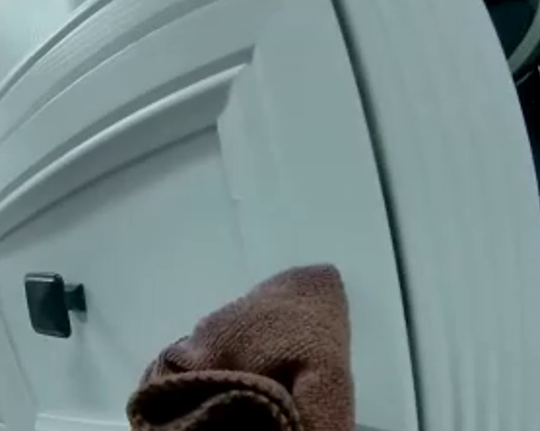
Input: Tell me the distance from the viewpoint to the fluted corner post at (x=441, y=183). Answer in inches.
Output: 3.2 in
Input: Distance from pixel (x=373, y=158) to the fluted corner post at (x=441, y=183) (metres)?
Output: 0.022 m
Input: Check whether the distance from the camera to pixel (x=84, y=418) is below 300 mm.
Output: yes
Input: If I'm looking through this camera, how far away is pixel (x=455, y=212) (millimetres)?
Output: 80 mm
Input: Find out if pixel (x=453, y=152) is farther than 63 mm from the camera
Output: yes
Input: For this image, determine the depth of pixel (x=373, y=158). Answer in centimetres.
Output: 8.8 cm
